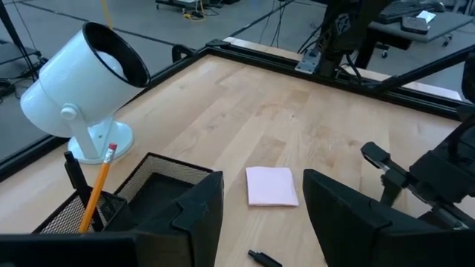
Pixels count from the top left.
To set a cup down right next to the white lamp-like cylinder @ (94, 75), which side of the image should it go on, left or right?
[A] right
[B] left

B

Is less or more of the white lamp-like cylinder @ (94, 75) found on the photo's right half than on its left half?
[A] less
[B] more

A

